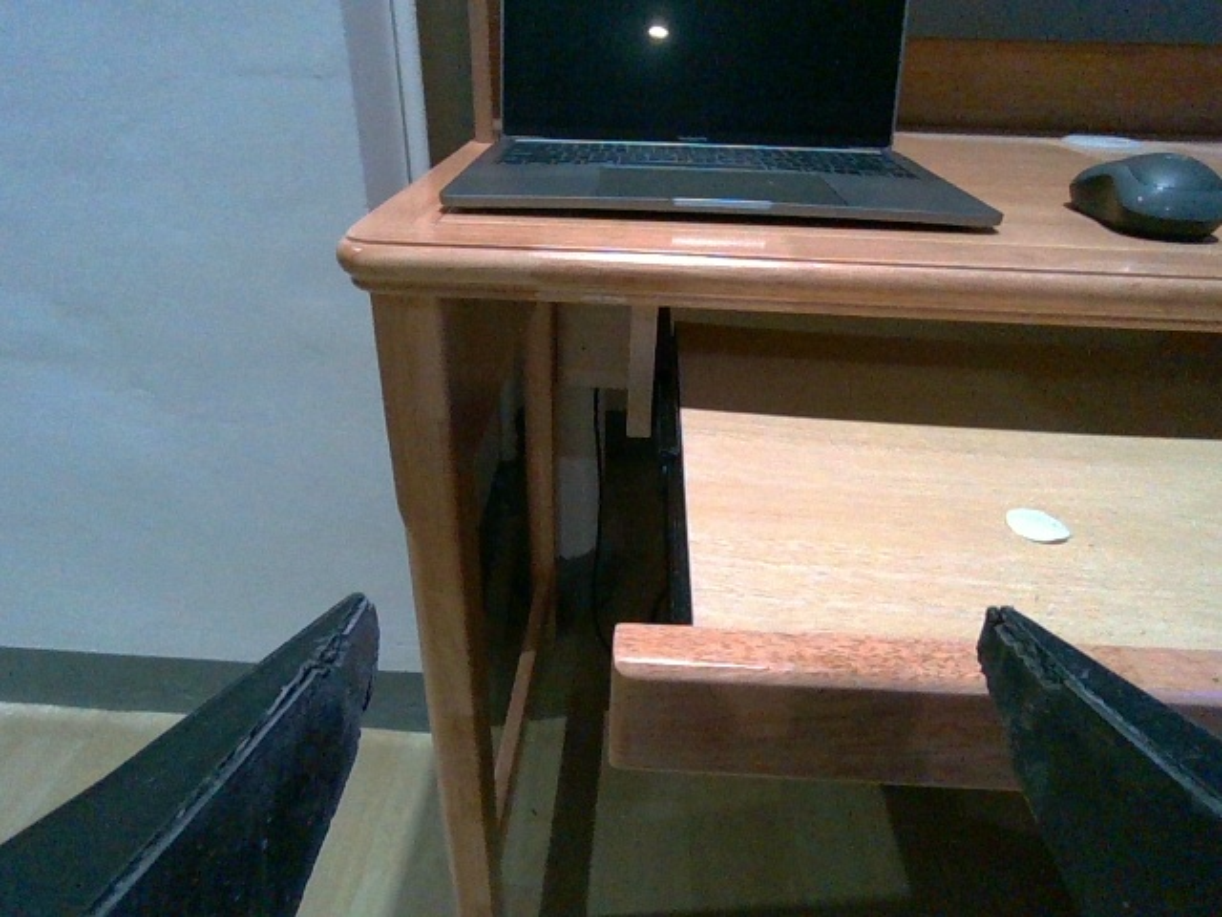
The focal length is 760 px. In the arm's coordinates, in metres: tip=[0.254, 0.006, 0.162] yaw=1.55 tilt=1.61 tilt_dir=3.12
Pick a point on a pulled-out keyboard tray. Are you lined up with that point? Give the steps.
Pulled-out keyboard tray: pixel (802, 667)
Spot straight below the gripper: below the picture
Error right in the picture: about 0.048 m
Error up in the picture: about 0.086 m
Picture right, in the arm's axes = (cos(yaw), sin(yaw)) = (cos(1.55), sin(1.55)) = (0.021, 1.000)
Picture up, in the arm's axes = (-sin(yaw), cos(yaw)) = (-1.000, 0.021)
Move = error right * picture right + error up * picture up = 0.048 * (0.021, 1.000) + 0.086 * (-1.000, 0.021) = (-0.085, 0.050) m
New position = tip + move = (0.254, 0.006) + (-0.085, 0.050) = (0.169, 0.056) m
Distance to move = sqrt((-0.085)^2 + 0.050^2) = 0.099 m
Lined up (within 0.02 m)? 0.099 >= 0.02, so no
